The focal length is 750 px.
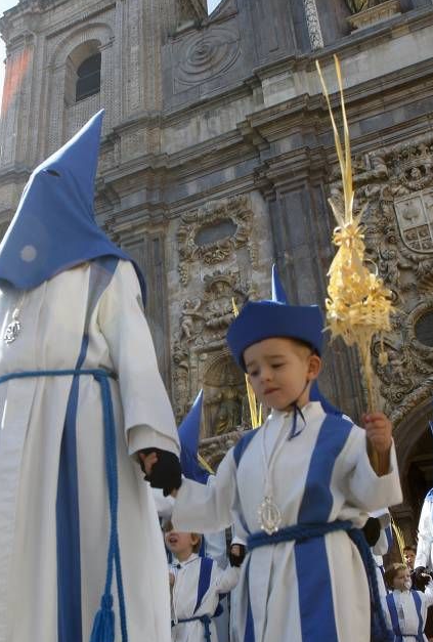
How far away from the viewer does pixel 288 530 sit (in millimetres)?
2418

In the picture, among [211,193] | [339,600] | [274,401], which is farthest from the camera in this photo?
[211,193]

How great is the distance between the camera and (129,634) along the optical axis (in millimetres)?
2608

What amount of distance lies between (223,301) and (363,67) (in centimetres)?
569

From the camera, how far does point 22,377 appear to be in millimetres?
2910

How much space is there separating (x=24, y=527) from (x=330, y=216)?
41.1ft

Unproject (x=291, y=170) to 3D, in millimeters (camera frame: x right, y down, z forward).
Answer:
(1472, -2970, 15131)

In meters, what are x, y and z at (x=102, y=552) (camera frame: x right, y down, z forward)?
(-0.42, 0.85, 2.70)

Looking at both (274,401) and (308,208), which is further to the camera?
(308,208)

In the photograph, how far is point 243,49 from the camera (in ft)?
59.1

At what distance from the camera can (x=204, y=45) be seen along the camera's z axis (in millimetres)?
18649

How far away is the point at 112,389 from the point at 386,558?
9.47 metres

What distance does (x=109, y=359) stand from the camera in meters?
3.09

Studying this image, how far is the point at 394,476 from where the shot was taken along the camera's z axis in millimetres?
2401

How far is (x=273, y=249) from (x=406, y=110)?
3730 mm

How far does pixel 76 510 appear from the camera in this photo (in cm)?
277

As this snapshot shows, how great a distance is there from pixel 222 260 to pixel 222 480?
1278cm

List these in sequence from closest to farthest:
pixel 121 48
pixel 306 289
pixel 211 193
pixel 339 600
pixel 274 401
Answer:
pixel 339 600
pixel 274 401
pixel 306 289
pixel 211 193
pixel 121 48

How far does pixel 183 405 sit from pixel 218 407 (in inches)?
26.4

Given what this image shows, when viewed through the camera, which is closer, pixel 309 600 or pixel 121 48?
pixel 309 600

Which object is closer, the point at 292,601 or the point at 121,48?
the point at 292,601

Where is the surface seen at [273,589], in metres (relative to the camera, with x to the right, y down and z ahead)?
(0.18, 0.85, 2.35)

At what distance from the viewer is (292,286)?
552 inches
